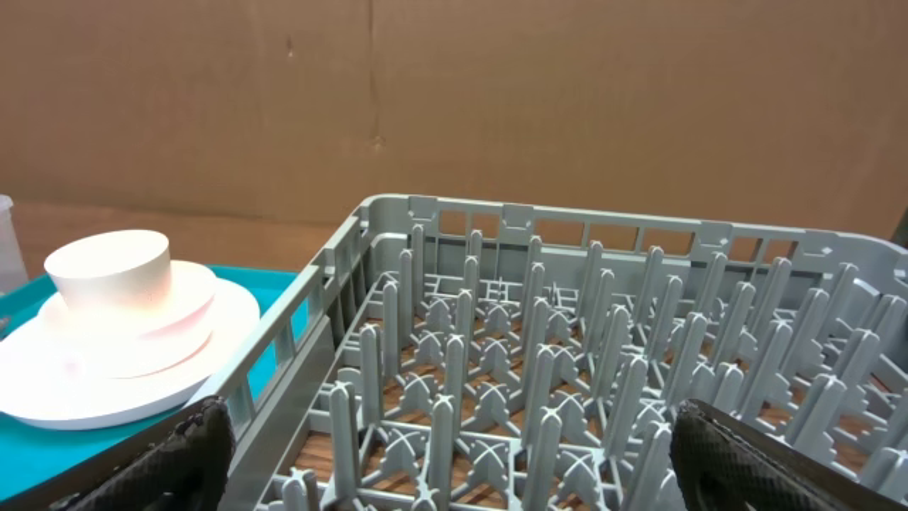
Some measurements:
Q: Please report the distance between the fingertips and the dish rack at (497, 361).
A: About 27.6 centimetres straight-line.
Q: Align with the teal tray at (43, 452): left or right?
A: Pretty sure it's left.
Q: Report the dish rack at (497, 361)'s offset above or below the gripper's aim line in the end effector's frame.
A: It's 15.7 centimetres down.
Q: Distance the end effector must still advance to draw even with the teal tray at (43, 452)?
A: About 13.9 centimetres, forward only.
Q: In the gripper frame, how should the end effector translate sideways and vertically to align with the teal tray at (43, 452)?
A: Go 26.0 centimetres left and 16.5 centimetres down.
